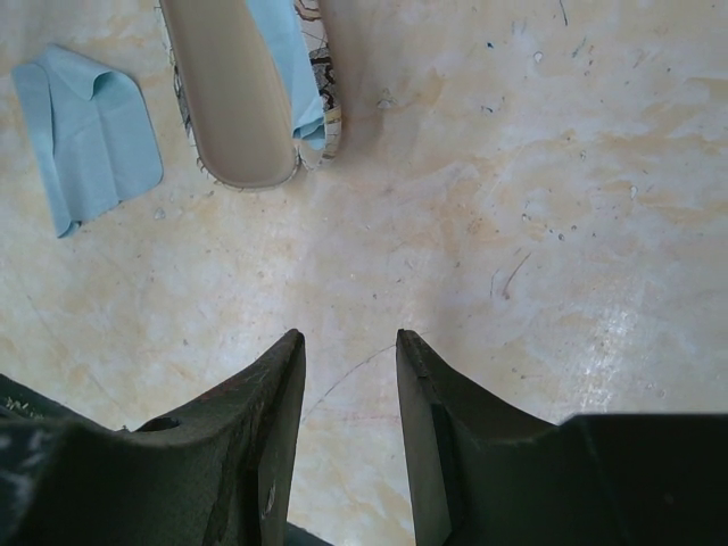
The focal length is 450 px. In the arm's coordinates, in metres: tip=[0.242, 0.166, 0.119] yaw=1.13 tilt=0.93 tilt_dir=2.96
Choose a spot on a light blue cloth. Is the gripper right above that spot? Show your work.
Light blue cloth: pixel (84, 110)
Going straight down, the gripper lands at: (415, 315)
Error right in the image ≈ -0.244 m
Error up in the image ≈ 0.142 m
Image right, in the arm's axes = (cos(yaw), sin(yaw)) = (cos(1.13), sin(1.13)) = (0.427, 0.904)
Image up, in the arm's axes = (-sin(yaw), cos(yaw)) = (-0.904, 0.427)
Move = error right × image right + error up × image up = -0.244 × (0.427, 0.904) + 0.142 × (-0.904, 0.427) = (-0.233, -0.160) m
New position = tip + move = (0.242, 0.166) + (-0.233, -0.160) = (0.009, 0.006) m
Distance to move = √((-0.233)² + (-0.160)²) = 0.283 m
Lined up (within 0.02 m)? 0.283 ≥ 0.02, so no
